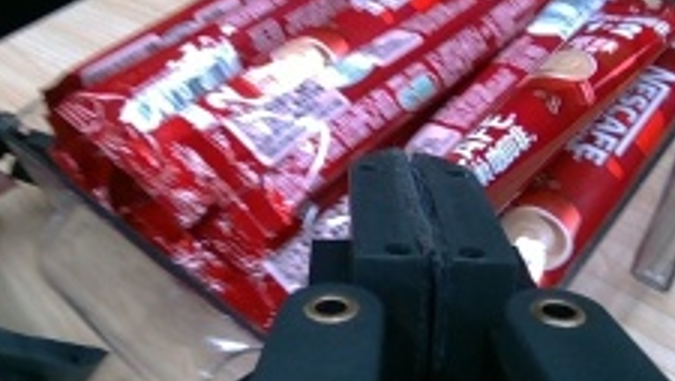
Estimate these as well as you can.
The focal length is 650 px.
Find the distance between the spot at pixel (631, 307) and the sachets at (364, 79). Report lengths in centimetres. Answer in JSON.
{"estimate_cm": 13.6}
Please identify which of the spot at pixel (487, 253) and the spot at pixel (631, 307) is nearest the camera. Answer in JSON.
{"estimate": "spot at pixel (487, 253)"}
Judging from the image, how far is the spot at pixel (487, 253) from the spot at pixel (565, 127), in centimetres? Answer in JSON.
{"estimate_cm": 7.1}
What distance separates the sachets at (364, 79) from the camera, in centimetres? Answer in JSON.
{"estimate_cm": 14.8}
